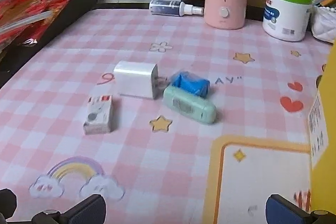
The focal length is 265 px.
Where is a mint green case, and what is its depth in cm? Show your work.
Location: (190, 104)
Edges: (163, 93), (217, 117)
Apparent size = √((217 − 163)² + (117 − 93)²) = 59 px
Real size ≈ 7.1 cm
Distance from the camera = focal length × real size / apparent size = 265 × 7.1 / 59 = 31.9 cm
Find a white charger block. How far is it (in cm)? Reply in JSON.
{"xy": [135, 80], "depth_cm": 31.7}
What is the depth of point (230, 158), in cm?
27.5
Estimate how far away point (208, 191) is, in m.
0.247
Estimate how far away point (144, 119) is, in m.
0.314
